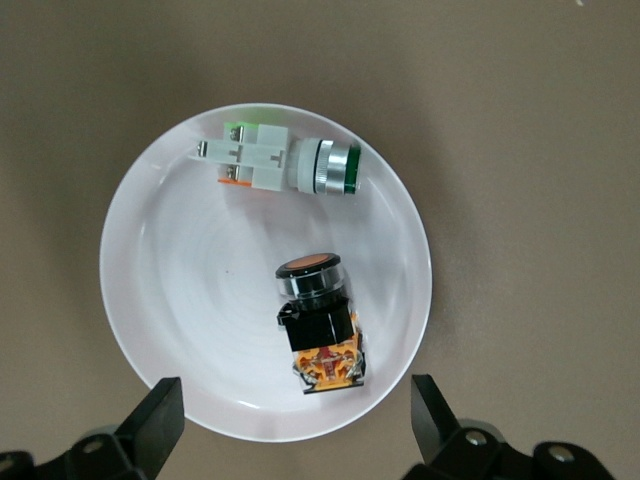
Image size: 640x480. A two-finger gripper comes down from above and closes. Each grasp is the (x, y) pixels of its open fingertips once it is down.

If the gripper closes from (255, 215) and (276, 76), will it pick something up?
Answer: Yes

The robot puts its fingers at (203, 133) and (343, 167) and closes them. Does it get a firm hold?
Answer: No

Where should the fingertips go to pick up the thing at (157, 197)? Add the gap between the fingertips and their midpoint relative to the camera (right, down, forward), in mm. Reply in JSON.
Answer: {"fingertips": [[236, 213], [309, 82]], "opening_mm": 80, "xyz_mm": [-27, -49, 208]}

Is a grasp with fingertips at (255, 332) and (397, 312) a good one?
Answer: Yes

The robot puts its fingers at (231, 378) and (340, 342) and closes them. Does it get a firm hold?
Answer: No

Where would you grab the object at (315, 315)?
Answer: [[272, 327], [375, 305]]

